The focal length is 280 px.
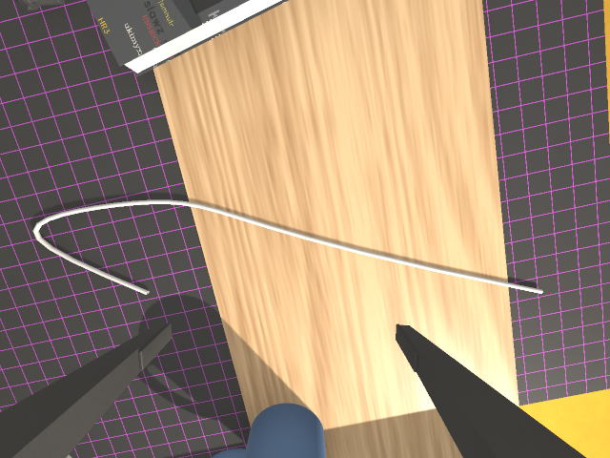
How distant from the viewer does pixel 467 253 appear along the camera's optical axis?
0.224m

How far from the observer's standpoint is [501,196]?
0.714 ft

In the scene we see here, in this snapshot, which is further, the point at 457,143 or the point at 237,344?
the point at 237,344

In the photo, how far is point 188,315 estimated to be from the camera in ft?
0.769

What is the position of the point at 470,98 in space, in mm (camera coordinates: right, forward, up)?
(122, 205, 96)

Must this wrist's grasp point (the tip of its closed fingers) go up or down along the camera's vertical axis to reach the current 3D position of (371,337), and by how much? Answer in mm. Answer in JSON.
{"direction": "down", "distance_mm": 52}

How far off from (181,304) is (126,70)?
184mm

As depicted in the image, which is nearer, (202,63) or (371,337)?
(202,63)

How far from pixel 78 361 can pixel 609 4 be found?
1.449 m

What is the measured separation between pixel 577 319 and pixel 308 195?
0.819 feet

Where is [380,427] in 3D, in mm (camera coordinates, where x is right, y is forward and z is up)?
(68, 250, -179)

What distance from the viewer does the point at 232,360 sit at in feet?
0.791

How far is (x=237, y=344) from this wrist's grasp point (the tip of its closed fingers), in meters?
0.149

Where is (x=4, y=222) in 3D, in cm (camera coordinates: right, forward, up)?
(-24.0, 22.2, 0.5)

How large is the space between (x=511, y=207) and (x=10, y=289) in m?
0.414

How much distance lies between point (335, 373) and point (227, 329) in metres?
0.100

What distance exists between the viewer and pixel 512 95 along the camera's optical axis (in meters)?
0.206

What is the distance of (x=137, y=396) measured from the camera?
0.247 metres

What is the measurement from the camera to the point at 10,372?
0.798ft

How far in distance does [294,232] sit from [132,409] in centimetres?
21.8

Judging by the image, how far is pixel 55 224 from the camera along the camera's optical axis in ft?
0.728

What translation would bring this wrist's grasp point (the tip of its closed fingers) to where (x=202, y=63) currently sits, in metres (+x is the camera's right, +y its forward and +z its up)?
(-0.066, 0.092, 0.160)

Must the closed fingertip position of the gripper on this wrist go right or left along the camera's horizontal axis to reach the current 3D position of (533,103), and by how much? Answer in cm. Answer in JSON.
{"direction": "right", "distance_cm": 17.8}

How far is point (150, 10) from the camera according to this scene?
0.584 feet
